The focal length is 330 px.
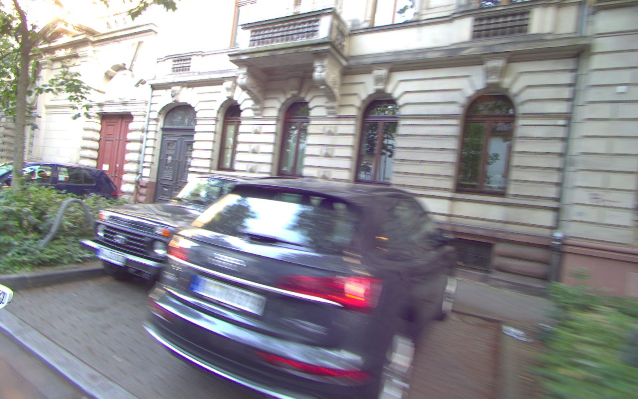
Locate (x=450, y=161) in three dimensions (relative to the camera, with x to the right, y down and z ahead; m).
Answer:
(2.93, -1.03, 7.38)

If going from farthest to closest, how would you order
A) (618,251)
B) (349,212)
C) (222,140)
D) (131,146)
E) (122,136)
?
1. (122,136)
2. (131,146)
3. (222,140)
4. (618,251)
5. (349,212)

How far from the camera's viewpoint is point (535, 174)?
260 inches

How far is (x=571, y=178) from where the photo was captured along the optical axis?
250 inches

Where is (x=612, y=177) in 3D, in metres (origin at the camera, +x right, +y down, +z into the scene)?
(5.29, -0.55, 5.93)

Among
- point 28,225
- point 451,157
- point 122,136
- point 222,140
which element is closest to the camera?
point 28,225

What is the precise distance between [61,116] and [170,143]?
7723mm

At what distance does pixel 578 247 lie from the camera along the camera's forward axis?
6092 millimetres

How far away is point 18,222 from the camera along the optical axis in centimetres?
499

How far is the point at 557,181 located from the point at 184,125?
13.0 metres

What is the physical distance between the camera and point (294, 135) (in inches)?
408

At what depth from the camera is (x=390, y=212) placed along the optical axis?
2.59m

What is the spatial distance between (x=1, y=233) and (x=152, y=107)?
889cm

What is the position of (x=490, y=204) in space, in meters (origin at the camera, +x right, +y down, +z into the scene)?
(3.67, -0.07, 7.08)

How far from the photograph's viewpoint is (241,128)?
1036cm

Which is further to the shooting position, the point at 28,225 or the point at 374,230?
the point at 28,225

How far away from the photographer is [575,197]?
6188 mm

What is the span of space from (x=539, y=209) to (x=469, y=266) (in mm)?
1782

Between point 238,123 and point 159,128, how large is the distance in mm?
3810

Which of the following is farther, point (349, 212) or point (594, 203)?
point (594, 203)

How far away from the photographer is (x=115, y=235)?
158 inches

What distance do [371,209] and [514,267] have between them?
580cm

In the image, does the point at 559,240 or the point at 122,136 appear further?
the point at 122,136
